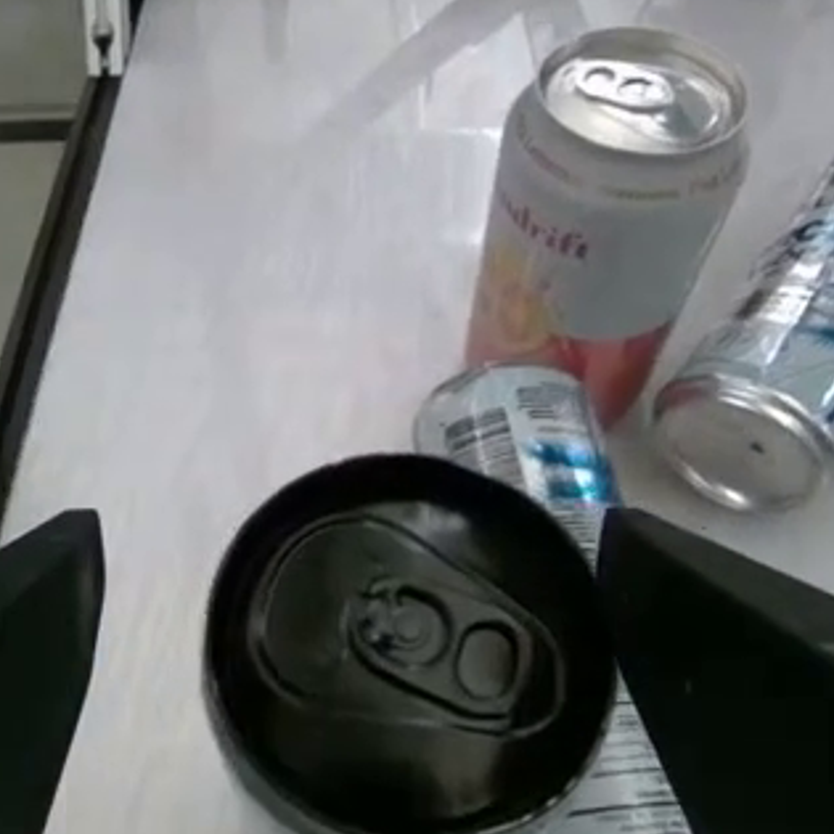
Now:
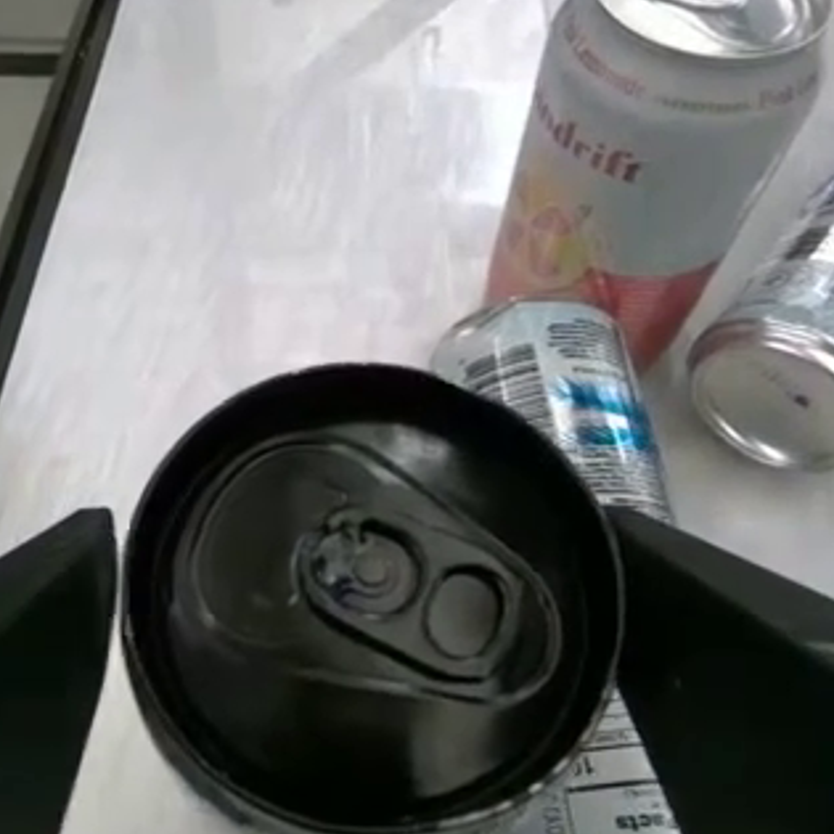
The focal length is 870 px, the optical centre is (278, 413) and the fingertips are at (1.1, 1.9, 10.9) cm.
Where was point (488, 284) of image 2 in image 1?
[467, 344]
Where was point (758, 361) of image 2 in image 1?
[715, 414]
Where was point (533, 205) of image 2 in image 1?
[500, 277]
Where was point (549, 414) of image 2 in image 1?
[520, 471]
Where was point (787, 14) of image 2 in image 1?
[712, 107]
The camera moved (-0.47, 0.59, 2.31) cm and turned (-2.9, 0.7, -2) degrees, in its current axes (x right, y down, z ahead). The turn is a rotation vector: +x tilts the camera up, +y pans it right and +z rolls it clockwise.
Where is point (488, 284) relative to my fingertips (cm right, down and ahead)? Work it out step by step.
In image 1: (467, 344)
Lens distortion: small
Without the rotation = (467, 344) rotated by (2.9, -0.7, 2) degrees = (460, 306)
Disparity in x = 460 - 488 = -28 px
Pixels from centre = 460 - 278 = 182 px
Depth = (focal length * move right - pixels from centre * move ahead) / disparity = (870 * (-0.47) - 182 * 2.31) / (-28) = (-408.9 - 420.42) / (-28) = -829.32 / (-28) = 29.6 cm
Right of the camera = (x - centre x) * depth / focal length = (488 - 278) * 29.6 / 870 = 7.1 cm
Down from the camera = (y - centre y) * depth / focal length = (284 - 413) * 29.6 / 870 = -4.4 cm
Offset = (right, down, depth) - fingertips = (7.1, -4.4, 29.6) - (1.1, 1.9, 10.9) = (6.0, -6.3, 18.7) cm
If I closed now, would that point be between the fingertips? no
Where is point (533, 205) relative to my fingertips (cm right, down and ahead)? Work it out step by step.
In image 1: (500, 277)
Lens distortion: small
Without the rotation = (500, 277) rotated by (2.9, -0.7, 2) degrees = (496, 240)
Disparity in x = 496 - 533 = -37 px
Pixels from centre = 496 - 278 = 218 px
Depth = (focal length * move right - pixels from centre * move ahead) / disparity = (870 * (-0.47) - 218 * 2.31) / (-37) = (-408.9 - 503.58) / (-37) = -912.48 / (-37) = 24.7 cm
Right of the camera = (x - centre x) * depth / focal length = (533 - 278) * 24.7 / 870 = 7.2 cm
Down from the camera = (y - centre y) * depth / focal length = (205 - 413) * 24.7 / 870 = -5.9 cm
Offset = (right, down, depth) - fingertips = (7.2, -5.9, 24.7) - (1.1, 1.9, 10.9) = (6.1, -7.8, 13.8) cm
If I closed now, would that point be between the fingertips? no
